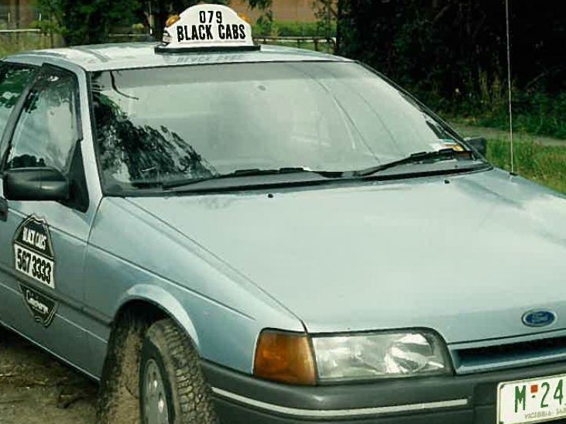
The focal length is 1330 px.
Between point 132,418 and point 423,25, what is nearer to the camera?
point 132,418

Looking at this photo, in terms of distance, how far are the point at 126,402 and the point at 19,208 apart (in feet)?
3.64

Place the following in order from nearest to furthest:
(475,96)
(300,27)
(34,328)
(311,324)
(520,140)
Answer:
(311,324) → (34,328) → (520,140) → (475,96) → (300,27)

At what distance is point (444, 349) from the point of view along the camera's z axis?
378 centimetres

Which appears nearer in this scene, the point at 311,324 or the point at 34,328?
the point at 311,324

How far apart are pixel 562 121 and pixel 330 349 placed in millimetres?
16525

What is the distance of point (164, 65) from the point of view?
5357mm

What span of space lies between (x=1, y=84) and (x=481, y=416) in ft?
10.7

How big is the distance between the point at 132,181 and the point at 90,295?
443mm

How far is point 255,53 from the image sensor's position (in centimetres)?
566

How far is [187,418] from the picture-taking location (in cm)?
401

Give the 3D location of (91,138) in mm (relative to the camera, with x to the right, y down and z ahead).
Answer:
(-715, -276, 4968)

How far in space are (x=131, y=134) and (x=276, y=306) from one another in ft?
4.77

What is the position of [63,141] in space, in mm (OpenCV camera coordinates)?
(-864, -278, 5216)

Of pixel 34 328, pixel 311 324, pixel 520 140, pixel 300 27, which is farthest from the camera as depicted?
pixel 300 27

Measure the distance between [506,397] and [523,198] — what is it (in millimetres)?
1260

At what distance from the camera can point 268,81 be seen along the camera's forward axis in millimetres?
5377

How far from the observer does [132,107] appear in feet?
16.8

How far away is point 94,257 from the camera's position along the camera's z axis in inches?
182

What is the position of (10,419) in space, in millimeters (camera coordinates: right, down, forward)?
(-1104, 842, 5350)

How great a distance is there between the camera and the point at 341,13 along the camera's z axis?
83.0ft

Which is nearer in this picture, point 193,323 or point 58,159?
point 193,323

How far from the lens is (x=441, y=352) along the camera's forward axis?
3779 mm
